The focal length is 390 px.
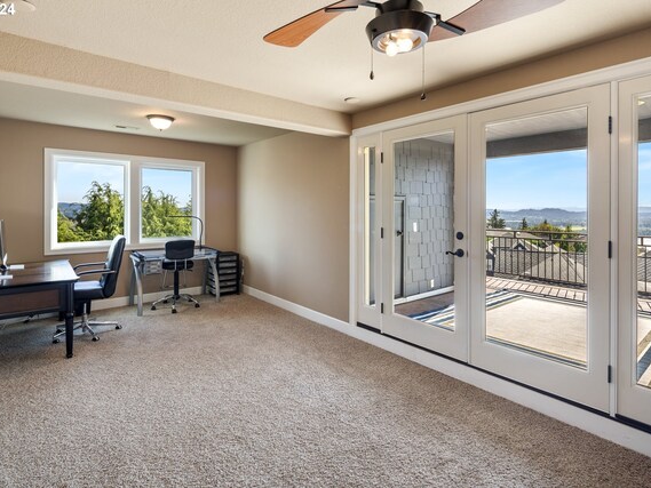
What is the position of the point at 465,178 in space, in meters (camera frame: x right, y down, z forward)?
(1.09, -0.51, 3.02)

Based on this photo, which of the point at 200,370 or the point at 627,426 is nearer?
the point at 627,426

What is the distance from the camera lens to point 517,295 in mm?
2812

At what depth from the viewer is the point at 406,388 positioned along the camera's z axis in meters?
2.93

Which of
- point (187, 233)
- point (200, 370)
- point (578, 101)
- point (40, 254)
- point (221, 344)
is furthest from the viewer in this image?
point (187, 233)

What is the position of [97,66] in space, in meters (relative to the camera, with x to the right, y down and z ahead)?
(-1.50, -1.17, 2.57)

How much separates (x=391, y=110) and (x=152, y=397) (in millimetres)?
3101

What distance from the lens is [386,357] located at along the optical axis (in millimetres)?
3547

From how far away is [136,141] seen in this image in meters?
5.40

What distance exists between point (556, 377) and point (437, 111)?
7.07ft

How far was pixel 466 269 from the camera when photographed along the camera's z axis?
3.04 metres

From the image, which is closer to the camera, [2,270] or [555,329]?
[555,329]

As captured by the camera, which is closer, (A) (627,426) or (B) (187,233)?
(A) (627,426)

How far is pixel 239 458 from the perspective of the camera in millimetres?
2089

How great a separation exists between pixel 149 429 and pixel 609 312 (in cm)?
285

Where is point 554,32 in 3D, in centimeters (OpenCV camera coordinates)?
(129, -119, 217)

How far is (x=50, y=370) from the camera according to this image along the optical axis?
322 cm

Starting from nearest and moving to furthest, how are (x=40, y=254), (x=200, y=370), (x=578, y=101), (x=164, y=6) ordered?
(x=164, y=6), (x=578, y=101), (x=200, y=370), (x=40, y=254)

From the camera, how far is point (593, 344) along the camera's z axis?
7.74ft

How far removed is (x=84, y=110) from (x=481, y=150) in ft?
12.9

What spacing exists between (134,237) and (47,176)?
1256 millimetres

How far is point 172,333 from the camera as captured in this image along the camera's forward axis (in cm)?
423

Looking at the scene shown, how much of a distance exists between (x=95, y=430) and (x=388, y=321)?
8.07ft
